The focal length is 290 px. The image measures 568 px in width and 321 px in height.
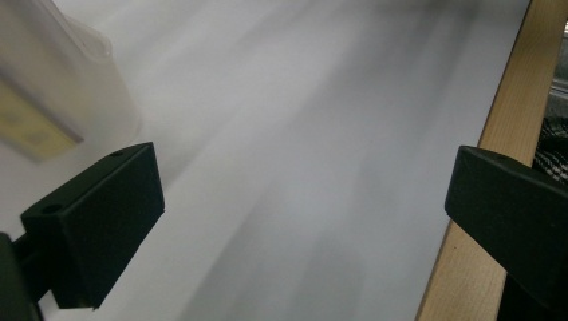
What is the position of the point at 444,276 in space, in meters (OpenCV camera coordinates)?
(0.068, 0.049, 0.122)

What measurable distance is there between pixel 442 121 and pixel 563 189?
0.115m

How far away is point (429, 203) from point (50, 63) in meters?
0.173

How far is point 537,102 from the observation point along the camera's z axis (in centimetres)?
17.5

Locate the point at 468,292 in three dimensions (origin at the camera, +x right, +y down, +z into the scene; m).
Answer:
(0.075, 0.054, 0.118)

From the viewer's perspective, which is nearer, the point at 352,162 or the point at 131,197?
the point at 131,197

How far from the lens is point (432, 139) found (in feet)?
0.529

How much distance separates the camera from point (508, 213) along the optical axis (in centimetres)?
7.3

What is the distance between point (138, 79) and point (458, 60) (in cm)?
21.9

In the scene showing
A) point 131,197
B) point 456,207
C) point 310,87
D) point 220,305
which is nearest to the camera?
point 131,197

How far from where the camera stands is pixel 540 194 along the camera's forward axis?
0.213 feet

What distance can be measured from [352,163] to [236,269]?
7.9 centimetres

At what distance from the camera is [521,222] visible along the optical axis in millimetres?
69

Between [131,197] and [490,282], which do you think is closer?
[131,197]

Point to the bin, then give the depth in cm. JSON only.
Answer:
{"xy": [60, 80], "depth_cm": 11.8}

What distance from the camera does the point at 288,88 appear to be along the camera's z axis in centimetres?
18.7

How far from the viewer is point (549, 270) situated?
6.3 centimetres

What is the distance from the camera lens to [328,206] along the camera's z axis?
0.465 feet
